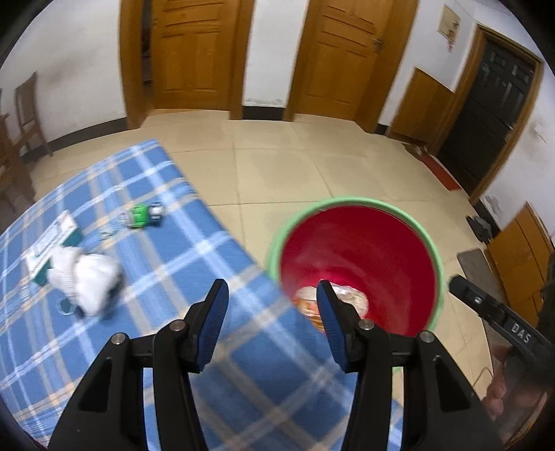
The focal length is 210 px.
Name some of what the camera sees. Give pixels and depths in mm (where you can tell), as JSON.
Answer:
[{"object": "blue-and-white plaid tablecloth", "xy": [167, 250], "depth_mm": 183}, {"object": "crumpled white tissue wad", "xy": [87, 278]}, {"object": "small green-and-white bottle", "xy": [144, 215], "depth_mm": 188}, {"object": "flat white-and-teal carton", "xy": [52, 243]}]

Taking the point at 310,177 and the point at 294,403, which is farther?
the point at 310,177

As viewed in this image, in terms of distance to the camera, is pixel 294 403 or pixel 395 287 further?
pixel 395 287

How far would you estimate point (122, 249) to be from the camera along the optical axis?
174mm

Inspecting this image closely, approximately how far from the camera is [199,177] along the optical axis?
1.08 meters

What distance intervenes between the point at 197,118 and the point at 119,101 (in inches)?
28.51

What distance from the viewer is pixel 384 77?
56.48 inches

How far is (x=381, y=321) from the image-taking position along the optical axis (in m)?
0.35

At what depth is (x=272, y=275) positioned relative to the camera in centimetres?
22.3

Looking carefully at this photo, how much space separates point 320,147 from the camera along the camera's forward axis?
1.47m

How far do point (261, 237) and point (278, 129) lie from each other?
1047 mm

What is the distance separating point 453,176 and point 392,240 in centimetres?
250.6

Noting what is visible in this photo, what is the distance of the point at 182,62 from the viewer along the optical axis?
1.28 m

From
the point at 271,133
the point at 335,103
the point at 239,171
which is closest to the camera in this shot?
the point at 239,171

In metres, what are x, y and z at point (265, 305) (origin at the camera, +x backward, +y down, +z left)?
(-0.166, 0.062, 0.008)

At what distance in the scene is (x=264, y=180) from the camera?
3.717ft

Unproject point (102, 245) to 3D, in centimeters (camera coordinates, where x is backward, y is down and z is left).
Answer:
(-17.1, 1.7, 18.2)

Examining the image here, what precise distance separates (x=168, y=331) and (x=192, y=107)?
2.06 meters
